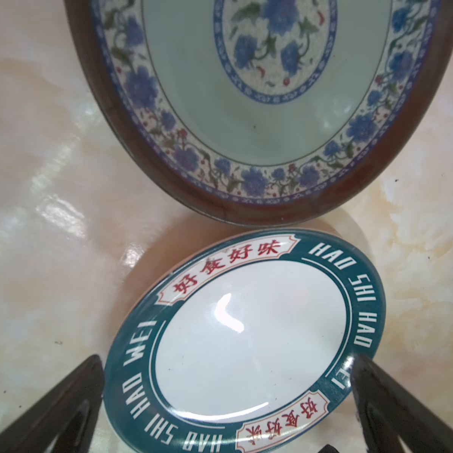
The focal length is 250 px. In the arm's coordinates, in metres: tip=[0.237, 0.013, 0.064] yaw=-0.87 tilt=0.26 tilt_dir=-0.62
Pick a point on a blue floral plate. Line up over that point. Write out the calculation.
Blue floral plate: at (262, 117)
Spot straight below the gripper: (202, 287)
Offset right in the picture ≈ 0.032 m
Offset up in the picture ≈ 0.079 m
Picture right, in the arm's axes = (cos(yaw), sin(yaw)) = (cos(-0.87), sin(-0.87)) = (0.645, -0.764)
Picture up, in the arm's axes = (-sin(yaw), cos(yaw)) = (0.764, 0.645)
Move = offset right × picture right + offset up × picture up = 0.032 × (0.645, -0.764) + 0.079 × (0.764, 0.645) = (0.081, 0.027) m
New position = tip + move = (0.237, 0.013) + (0.081, 0.027) = (0.318, 0.040) m
Distance to move = √(0.081² + 0.027²) = 0.085 m
Lined up already (within 0.02 m)? 0.085 ≥ 0.02, so no
